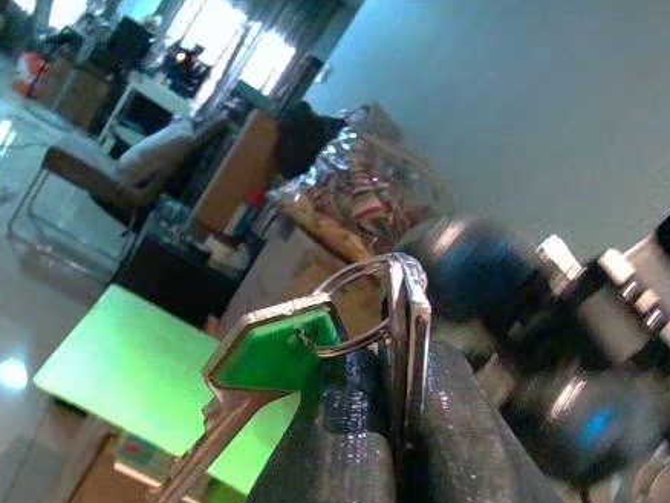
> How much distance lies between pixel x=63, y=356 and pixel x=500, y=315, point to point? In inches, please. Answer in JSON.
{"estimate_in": 28.5}
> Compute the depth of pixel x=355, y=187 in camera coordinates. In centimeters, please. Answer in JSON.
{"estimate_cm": 122.8}
